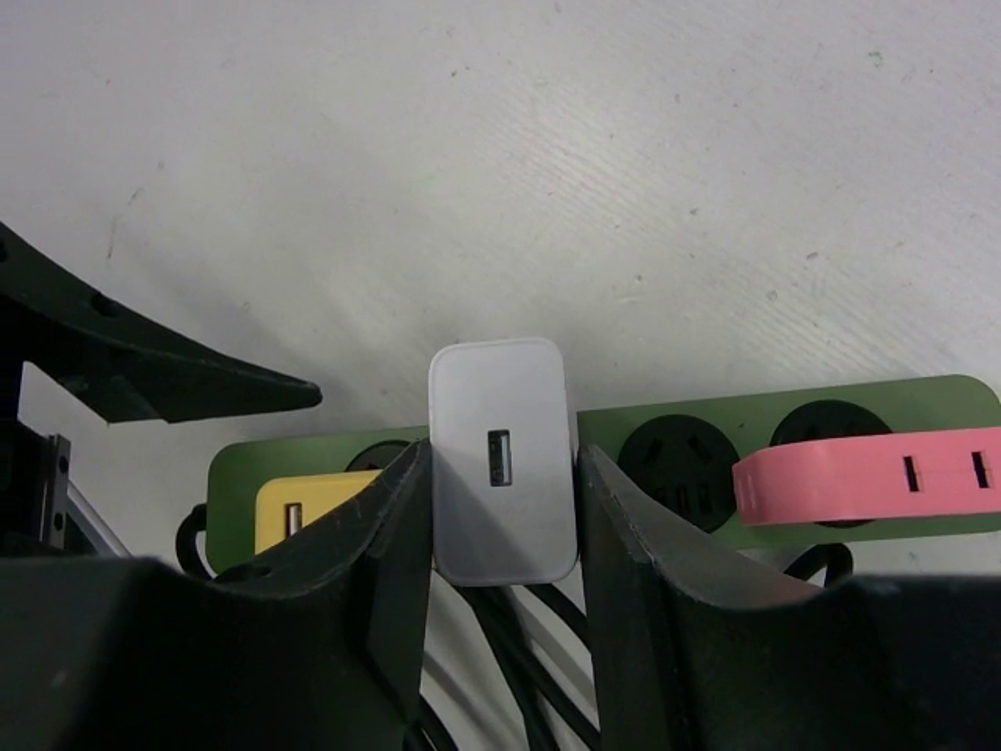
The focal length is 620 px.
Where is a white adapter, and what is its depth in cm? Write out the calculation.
Location: (502, 418)
Opposite edges: (500, 341), (508, 583)
Size in the image = √((508 - 500)² + (583 - 341)²) = 242 px
True size ≈ 5.5 cm
Depth = focal length × true size / size in the image = 620 × 5.5 / 242 = 14.1 cm
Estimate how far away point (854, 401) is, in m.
0.183
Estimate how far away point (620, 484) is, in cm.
11.3
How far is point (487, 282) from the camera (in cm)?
25.4
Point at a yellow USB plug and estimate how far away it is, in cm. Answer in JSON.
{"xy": [290, 501], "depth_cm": 15.3}
